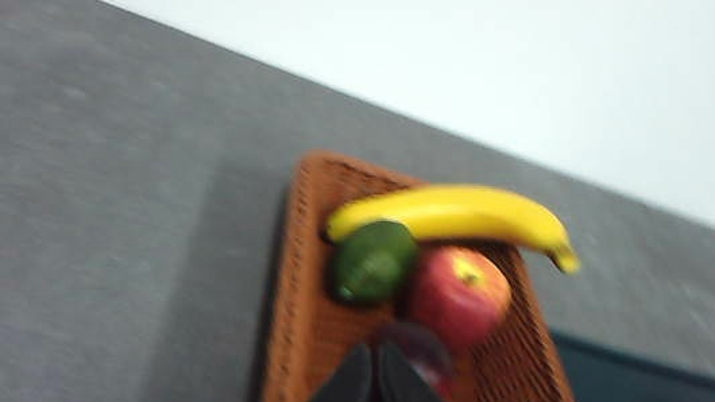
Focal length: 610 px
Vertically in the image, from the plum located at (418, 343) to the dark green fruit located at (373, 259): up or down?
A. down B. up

B.

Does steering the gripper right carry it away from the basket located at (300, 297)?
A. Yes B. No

A.

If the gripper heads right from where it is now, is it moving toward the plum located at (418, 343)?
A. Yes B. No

A.

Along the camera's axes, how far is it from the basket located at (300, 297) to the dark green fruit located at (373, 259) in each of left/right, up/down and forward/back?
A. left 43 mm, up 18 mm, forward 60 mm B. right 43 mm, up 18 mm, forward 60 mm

B.

